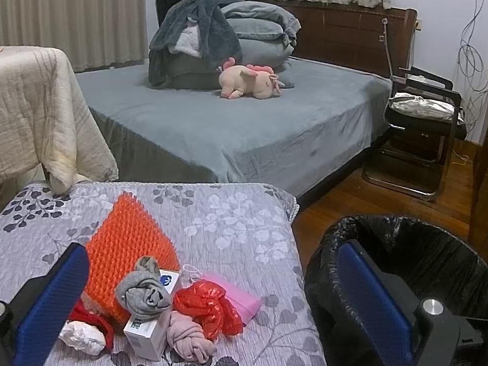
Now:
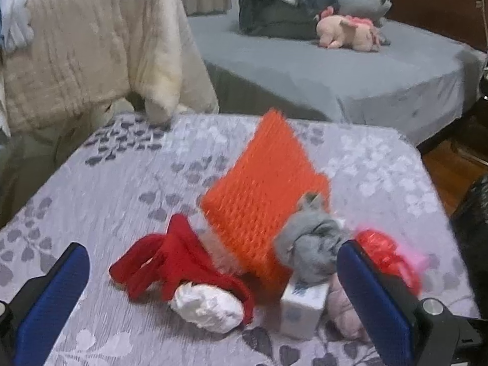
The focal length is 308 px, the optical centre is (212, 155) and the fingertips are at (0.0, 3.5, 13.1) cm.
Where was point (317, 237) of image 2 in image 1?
[141, 289]
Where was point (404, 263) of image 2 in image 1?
[230, 306]
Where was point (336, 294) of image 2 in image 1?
[170, 328]
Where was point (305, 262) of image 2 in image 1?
[132, 307]
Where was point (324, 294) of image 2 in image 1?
[152, 328]
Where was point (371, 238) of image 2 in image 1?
[202, 286]
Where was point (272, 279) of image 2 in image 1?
[121, 317]
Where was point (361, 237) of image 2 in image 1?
[195, 286]
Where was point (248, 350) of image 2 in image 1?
out of view
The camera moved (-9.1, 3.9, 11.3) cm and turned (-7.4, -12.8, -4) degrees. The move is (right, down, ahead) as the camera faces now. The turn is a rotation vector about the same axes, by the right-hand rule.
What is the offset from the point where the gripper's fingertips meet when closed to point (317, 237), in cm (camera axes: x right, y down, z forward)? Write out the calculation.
In image 1: (141, 289)
Lens distortion: too large to triangulate
Estimated depth ≈ 20.9 cm
Right of the camera ≈ 7.6 cm
Down from the camera ≈ 6.0 cm
Offset = (right, down, depth) - fingertips = (7.6, 6.0, 20.9) - (0.0, 3.5, 13.1) = (7.6, 2.5, 7.8) cm
Between the fingers? no
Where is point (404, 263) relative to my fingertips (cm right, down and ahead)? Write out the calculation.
In image 1: (230, 306)
Lens distortion: too large to triangulate
Estimated depth ≈ 22.4 cm
Right of the camera ≈ 17.2 cm
Down from the camera ≈ 9.8 cm
Offset = (right, down, depth) - fingertips = (17.2, 9.8, 22.4) - (0.0, 3.5, 13.1) = (17.2, 6.3, 9.3) cm
Between the fingers? no
